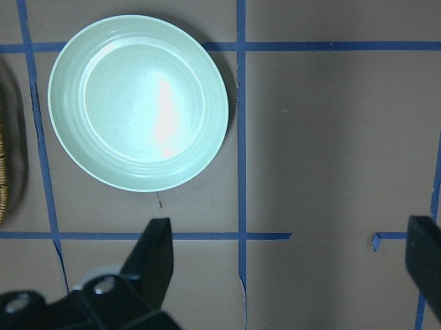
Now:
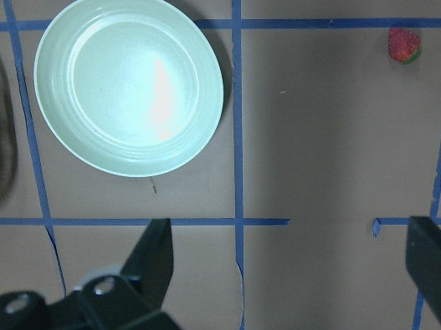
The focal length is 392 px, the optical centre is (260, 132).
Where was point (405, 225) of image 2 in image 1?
[404, 237]
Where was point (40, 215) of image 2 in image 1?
[48, 230]
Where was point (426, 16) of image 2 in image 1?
[420, 39]
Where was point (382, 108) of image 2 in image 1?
[379, 126]
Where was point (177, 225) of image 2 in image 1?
[182, 240]
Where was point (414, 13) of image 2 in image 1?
[409, 37]
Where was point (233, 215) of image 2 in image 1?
[236, 230]
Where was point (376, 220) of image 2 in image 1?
[375, 234]
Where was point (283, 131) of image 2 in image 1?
[285, 148]
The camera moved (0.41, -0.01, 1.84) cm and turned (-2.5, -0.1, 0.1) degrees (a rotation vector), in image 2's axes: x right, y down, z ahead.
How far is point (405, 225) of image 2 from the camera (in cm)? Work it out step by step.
Same point in image 1: (404, 237)
Lens distortion: small
With the camera's turn undone = (404, 237) rotated by (2.5, 0.1, -0.1) degrees = (403, 219)
Parallax in y = 219 − 225 = -6 px, too small to triangulate
Estimated depth ≈ 48.2 cm
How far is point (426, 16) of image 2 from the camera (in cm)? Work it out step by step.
Same point in image 1: (420, 39)
Lens distortion: small
With the camera's turn undone = (420, 39) rotated by (2.5, 0.1, -0.1) degrees = (422, 20)
Parallax in x = 422 − 426 = -4 px, too small to triangulate
Estimated depth ≈ 40.7 cm
